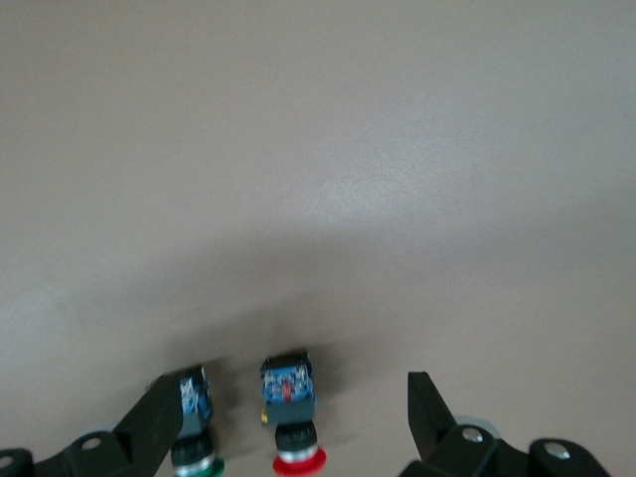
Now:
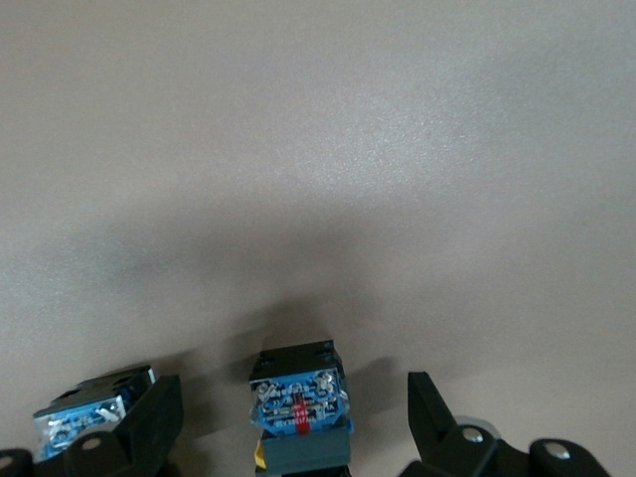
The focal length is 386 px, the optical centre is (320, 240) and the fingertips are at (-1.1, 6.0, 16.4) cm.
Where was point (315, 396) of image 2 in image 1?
[294, 381]
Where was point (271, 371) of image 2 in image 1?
[271, 367]
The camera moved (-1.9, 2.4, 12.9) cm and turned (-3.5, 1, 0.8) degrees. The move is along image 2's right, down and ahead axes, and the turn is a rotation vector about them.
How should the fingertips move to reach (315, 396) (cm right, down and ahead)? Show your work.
In image 1: (294, 381)
Lens distortion: small
Corrected for the turn = (294, 381) rotated by (3.5, -1, -0.8) degrees = (290, 355)
Shift in y = 355 - 396 = -41 px
Pixels from centre = 355 - 240 = 115 px
Depth = (focal length * move down - pixels from centre * move ahead) / shift = (386 * 2.4 - 115 * 12.9) / (-41) = (926.4 - 1483.5) / (-41) = -557.1 / (-41) = 13.6 cm
Right of the camera = (x - centre x) * depth / focal length = (315 - 320) * 13.6 / 386 = -0.2 cm
Down from the camera = (y - centre y) * depth / focal length = (396 - 240) * 13.6 / 386 = 5.5 cm
Offset = (right, down, depth) - fingertips = (-0.2, 5.5, 13.6) - (-1.1, 6.0, 16.4) = (0.9, -0.5, -2.8) cm
Would the fingertips close on that exact spot? maybe
